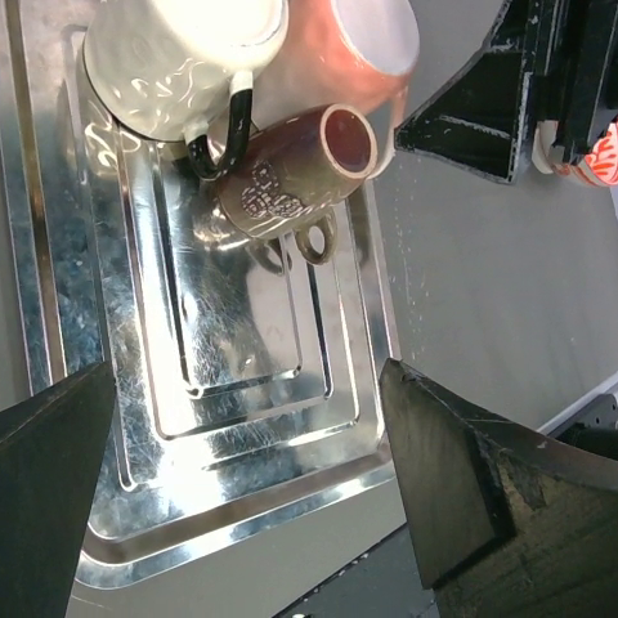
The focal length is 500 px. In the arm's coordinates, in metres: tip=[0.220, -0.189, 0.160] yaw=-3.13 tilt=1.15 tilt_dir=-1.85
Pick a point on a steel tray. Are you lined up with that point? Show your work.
Steel tray: at (67, 335)
Going straight down, the gripper lands at: (106, 390)
Error right in the picture ≈ -0.023 m
Error up in the picture ≈ 0.027 m
Picture right, in the arm's axes = (cos(yaw), sin(yaw)) = (cos(-3.13), sin(-3.13)) = (-1.000, -0.012)
Picture up, in the arm's axes = (-sin(yaw), cos(yaw)) = (0.012, -1.000)
Move = error right * picture right + error up * picture up = -0.023 * (-1.000, -0.012) + 0.027 * (0.012, -1.000) = (0.023, -0.027) m
Goal = tip + move = (0.220, -0.189) + (0.023, -0.027) = (0.243, -0.216) m
Distance to move = sqrt(0.023^2 + (-0.027)^2) = 0.035 m
Lined up (within 0.02 m)? 0.035 >= 0.02, so no
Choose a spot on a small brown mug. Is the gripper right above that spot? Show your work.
Small brown mug: at (286, 182)
Going straight down, the gripper lands at: (106, 390)
Error right in the picture ≈ 0.075 m
Error up in the picture ≈ 0.112 m
Picture right, in the arm's axes = (cos(yaw), sin(yaw)) = (cos(-3.13), sin(-3.13)) = (-1.000, -0.012)
Picture up, in the arm's axes = (-sin(yaw), cos(yaw)) = (0.012, -1.000)
Move = error right * picture right + error up * picture up = 0.075 * (-1.000, -0.012) + 0.112 * (0.012, -1.000) = (-0.074, -0.113) m
Goal = tip + move = (0.220, -0.189) + (-0.074, -0.113) = (0.146, -0.302) m
Distance to move = sqrt((-0.074)^2 + (-0.113)^2) = 0.135 m
Lined up (within 0.02 m)? 0.135 >= 0.02, so no
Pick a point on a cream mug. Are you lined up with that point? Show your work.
Cream mug: at (177, 58)
Going straight down, the gripper lands at: (106, 390)
Error right in the picture ≈ 0.002 m
Error up in the picture ≈ 0.149 m
Picture right, in the arm's axes = (cos(yaw), sin(yaw)) = (cos(-3.13), sin(-3.13)) = (-1.000, -0.012)
Picture up, in the arm's axes = (-sin(yaw), cos(yaw)) = (0.012, -1.000)
Move = error right * picture right + error up * picture up = 0.002 * (-1.000, -0.012) + 0.149 * (0.012, -1.000) = (0.000, -0.149) m
Goal = tip + move = (0.220, -0.189) + (0.000, -0.149) = (0.220, -0.338) m
Distance to move = sqrt(0.000^2 + (-0.149)^2) = 0.149 m
Lined up (within 0.02 m)? 0.149 >= 0.02, so no
